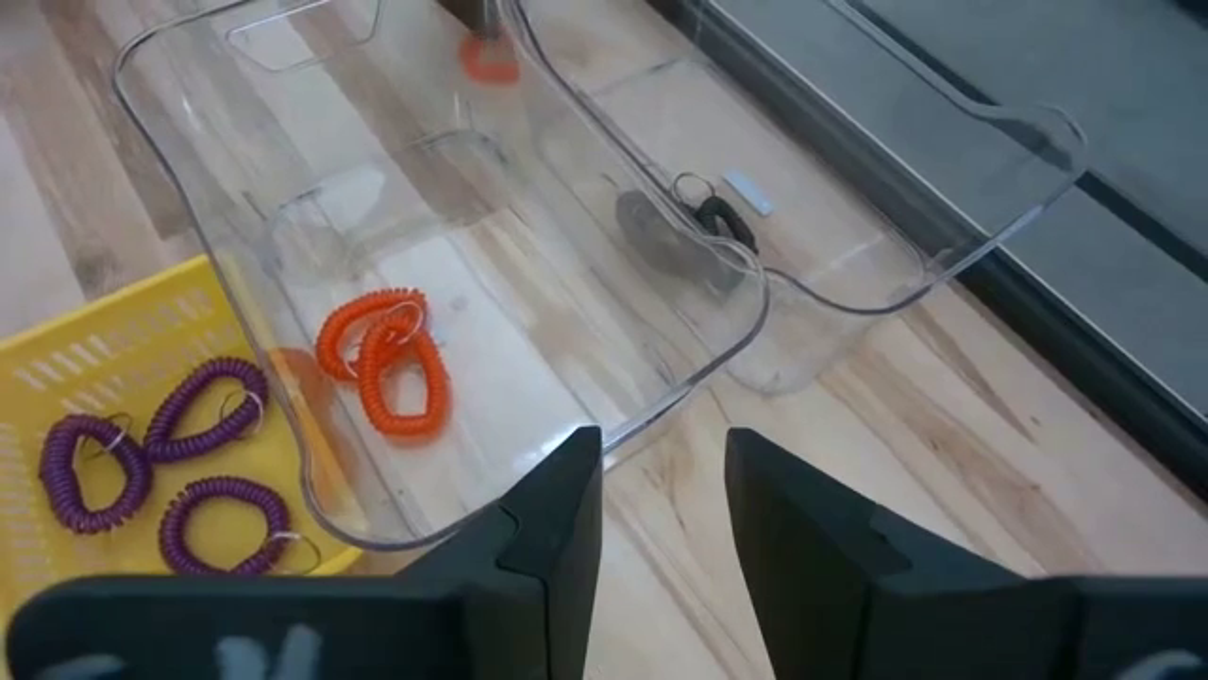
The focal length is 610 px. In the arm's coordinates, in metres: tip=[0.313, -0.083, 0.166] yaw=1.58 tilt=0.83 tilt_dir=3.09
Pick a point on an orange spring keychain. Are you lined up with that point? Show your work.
Orange spring keychain: at (401, 299)
Going straight down, the gripper lands at: (602, 571)
Gap right in the picture ~ -0.106 m
Gap up in the picture ~ 0.130 m
Picture right, in the arm's axes = (cos(yaw), sin(yaw)) = (cos(1.58), sin(1.58)) = (-0.009, 1.000)
Picture up, in the arm's axes = (-sin(yaw), cos(yaw)) = (-1.000, -0.009)
Move = gap right * picture right + gap up * picture up = -0.106 * (-0.009, 1.000) + 0.130 * (-1.000, -0.009) = (-0.129, -0.107) m
New position = tip + move = (0.313, -0.083) + (-0.129, -0.107) = (0.184, -0.190) m
Length of the move = sqrt((-0.129)**2 + (-0.107)**2) = 0.168 m
Lined up (within 0.02 m)? 0.168 >= 0.02, so no
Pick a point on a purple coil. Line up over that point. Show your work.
Purple coil: at (216, 488)
Going straight down, the gripper lands at: (602, 571)
Gap right in the picture ~ -0.171 m
Gap up in the picture ~ 0.031 m
Picture right, in the arm's axes = (cos(yaw), sin(yaw)) = (cos(1.58), sin(1.58)) = (-0.009, 1.000)
Picture up, in the arm's axes = (-sin(yaw), cos(yaw)) = (-1.000, -0.009)
Move = gap right * picture right + gap up * picture up = -0.171 * (-0.009, 1.000) + 0.031 * (-1.000, -0.009) = (-0.029, -0.171) m
New position = tip + move = (0.313, -0.083) + (-0.029, -0.171) = (0.284, -0.254) m
Length of the move = sqrt((-0.029)**2 + (-0.171)**2) = 0.173 m
Lined up to begin with (within 0.02 m)? 0.173 >= 0.02, so no
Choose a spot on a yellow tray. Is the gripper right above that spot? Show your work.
Yellow tray: at (99, 365)
Going straight down, the gripper lands at: (602, 571)
Gap right in the picture ~ -0.224 m
Gap up in the picture ~ 0.078 m
Picture right, in the arm's axes = (cos(yaw), sin(yaw)) = (cos(1.58), sin(1.58)) = (-0.009, 1.000)
Picture up, in the arm's axes = (-sin(yaw), cos(yaw)) = (-1.000, -0.009)
Move = gap right * picture right + gap up * picture up = -0.224 * (-0.009, 1.000) + 0.078 * (-1.000, -0.009) = (-0.076, -0.225) m
New position = tip + move = (0.313, -0.083) + (-0.076, -0.225) = (0.237, -0.308) m
Length of the move = sqrt((-0.076)**2 + (-0.225)**2) = 0.237 m
Lined up (within 0.02 m)? 0.237 >= 0.02, so no
